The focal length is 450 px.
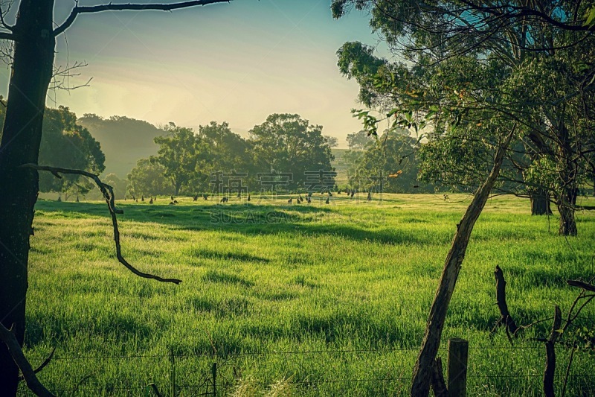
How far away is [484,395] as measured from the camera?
214 inches

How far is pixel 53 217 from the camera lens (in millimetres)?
27766

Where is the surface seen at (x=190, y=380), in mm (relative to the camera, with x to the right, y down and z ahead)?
(-1347, 2290, 5684)

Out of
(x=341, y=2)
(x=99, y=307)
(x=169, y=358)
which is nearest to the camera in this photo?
(x=169, y=358)

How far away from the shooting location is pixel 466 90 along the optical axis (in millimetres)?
4938

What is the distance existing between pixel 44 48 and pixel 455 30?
133 inches

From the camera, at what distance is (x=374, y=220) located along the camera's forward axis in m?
27.8

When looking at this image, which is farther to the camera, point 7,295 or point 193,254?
point 193,254

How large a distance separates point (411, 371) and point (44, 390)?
16.1ft

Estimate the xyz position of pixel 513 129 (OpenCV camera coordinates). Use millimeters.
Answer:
(2172, -688, 4527)

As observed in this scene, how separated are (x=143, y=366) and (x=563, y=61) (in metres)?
9.78

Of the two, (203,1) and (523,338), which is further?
(523,338)

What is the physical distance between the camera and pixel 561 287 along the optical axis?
11664mm

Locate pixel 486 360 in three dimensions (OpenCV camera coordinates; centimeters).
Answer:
(269, 230, 641)

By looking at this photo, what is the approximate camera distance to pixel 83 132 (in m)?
64.5

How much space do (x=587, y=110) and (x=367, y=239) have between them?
1400 cm

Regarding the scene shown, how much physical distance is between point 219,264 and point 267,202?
30921mm

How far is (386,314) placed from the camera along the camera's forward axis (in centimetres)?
889

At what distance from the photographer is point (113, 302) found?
9500mm

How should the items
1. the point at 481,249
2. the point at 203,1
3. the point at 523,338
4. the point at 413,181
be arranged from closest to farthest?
1. the point at 203,1
2. the point at 523,338
3. the point at 481,249
4. the point at 413,181

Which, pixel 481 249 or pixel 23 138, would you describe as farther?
pixel 481 249

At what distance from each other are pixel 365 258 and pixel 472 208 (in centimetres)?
1171

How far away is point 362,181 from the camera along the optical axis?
242 feet
